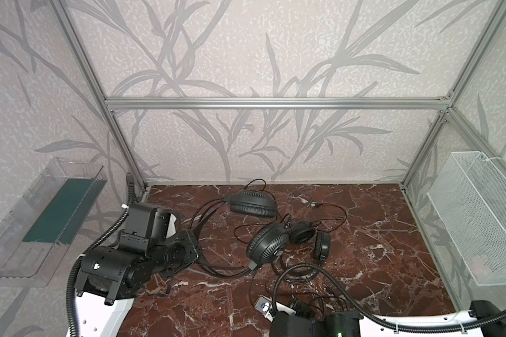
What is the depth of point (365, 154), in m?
1.170
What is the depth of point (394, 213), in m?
1.138
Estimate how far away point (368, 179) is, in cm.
128.7
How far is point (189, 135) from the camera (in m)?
1.088
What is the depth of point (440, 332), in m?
0.443
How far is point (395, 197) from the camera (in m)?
1.196
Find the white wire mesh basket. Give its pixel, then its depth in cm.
(493, 247), 79.0 cm
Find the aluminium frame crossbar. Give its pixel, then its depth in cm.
(111, 103), 95.7 cm
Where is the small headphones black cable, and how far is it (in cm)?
(313, 204), 115.1 cm
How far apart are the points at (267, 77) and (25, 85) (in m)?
0.657
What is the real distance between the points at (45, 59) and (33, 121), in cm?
18.0
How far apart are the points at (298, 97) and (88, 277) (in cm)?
84.8
